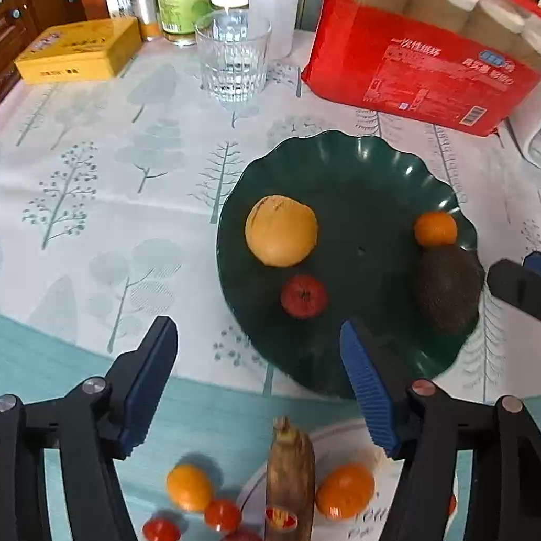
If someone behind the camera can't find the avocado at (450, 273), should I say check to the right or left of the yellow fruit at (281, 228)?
right
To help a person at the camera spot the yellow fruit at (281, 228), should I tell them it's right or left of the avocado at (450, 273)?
left
